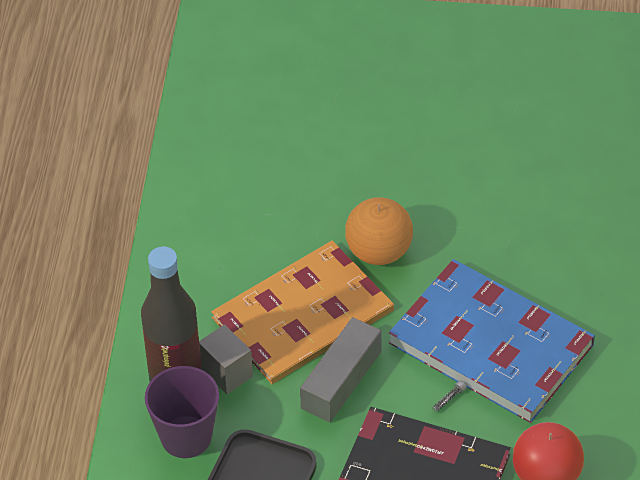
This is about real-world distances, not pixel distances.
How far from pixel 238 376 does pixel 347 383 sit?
124 mm

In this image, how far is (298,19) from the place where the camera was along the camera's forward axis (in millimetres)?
3100

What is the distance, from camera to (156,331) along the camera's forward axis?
2.62 meters

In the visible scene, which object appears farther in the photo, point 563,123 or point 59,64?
point 59,64

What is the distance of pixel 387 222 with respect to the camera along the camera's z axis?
9.165ft

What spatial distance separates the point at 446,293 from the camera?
279.0cm

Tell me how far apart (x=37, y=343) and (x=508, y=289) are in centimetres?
100.4

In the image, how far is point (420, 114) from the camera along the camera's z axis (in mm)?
2993

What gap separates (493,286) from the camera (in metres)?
2.79

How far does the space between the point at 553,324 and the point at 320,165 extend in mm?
373

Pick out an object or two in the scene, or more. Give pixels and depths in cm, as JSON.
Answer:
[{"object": "bottle", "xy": [168, 317], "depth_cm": 260.4}, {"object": "book", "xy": [491, 340], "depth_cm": 274.6}]

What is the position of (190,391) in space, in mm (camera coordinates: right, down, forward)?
(-143, 167, 2681)

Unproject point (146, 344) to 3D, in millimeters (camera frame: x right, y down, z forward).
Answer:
(-190, 114, 2655)

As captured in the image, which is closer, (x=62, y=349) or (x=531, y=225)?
(x=531, y=225)

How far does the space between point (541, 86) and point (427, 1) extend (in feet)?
0.67

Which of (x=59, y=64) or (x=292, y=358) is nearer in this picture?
(x=292, y=358)

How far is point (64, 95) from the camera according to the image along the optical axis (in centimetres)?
387.8

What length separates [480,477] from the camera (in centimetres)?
263.7
